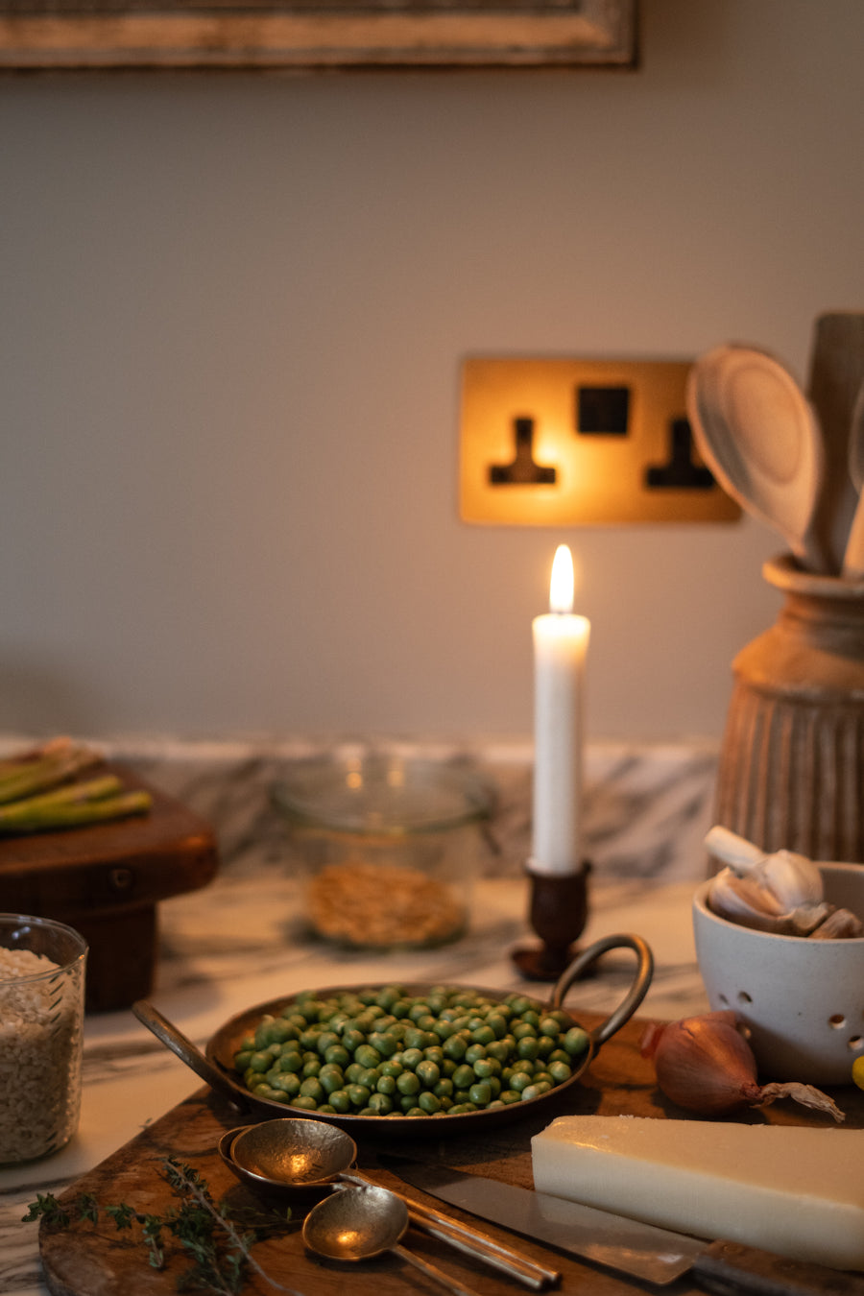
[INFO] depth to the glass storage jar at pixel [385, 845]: 874 millimetres
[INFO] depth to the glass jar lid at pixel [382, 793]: 937 millimetres
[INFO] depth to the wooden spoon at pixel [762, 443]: 852 millimetres
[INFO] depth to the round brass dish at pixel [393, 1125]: 666 millimetres
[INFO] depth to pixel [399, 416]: 958 millimetres
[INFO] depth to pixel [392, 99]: 931 millimetres
